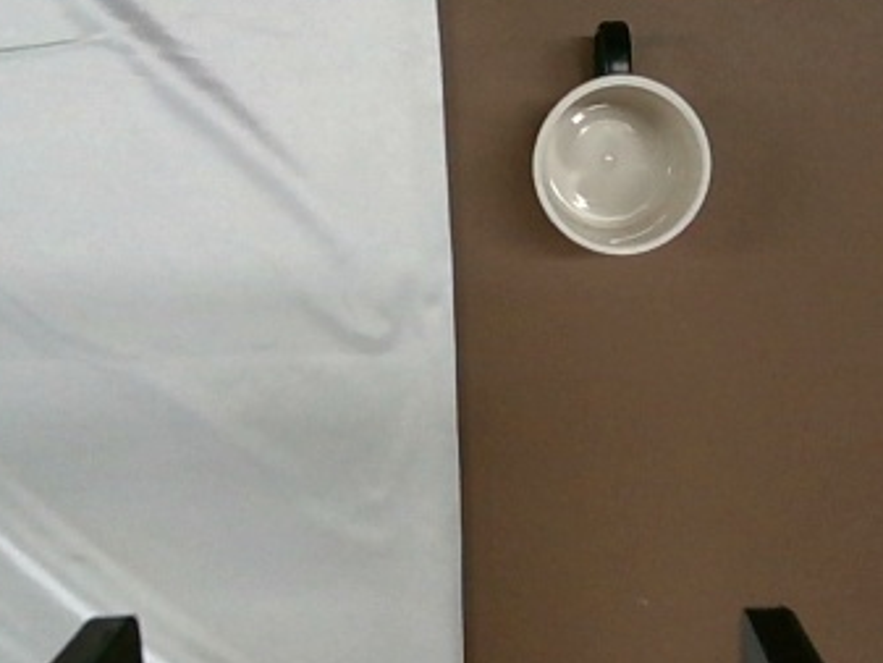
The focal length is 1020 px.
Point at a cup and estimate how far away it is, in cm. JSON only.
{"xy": [619, 148], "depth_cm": 58.7}
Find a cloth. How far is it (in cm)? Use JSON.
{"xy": [61, 265], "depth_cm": 59.2}
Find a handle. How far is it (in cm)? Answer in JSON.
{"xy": [614, 45], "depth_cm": 56.9}
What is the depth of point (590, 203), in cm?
59.3
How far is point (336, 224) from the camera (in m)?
0.576
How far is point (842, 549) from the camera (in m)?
0.604
